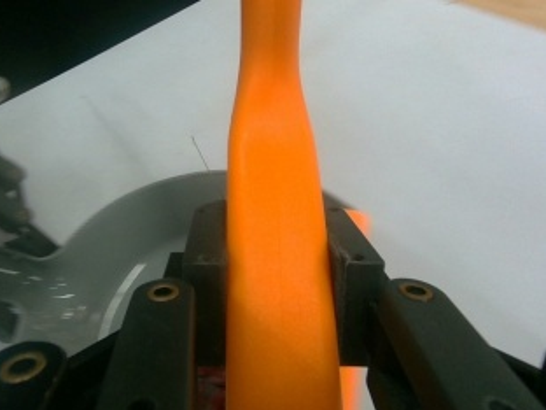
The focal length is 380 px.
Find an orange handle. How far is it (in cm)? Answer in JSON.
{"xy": [282, 349], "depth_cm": 7.3}
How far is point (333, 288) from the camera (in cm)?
8.1
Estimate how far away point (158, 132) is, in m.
0.289
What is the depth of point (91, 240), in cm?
20.5
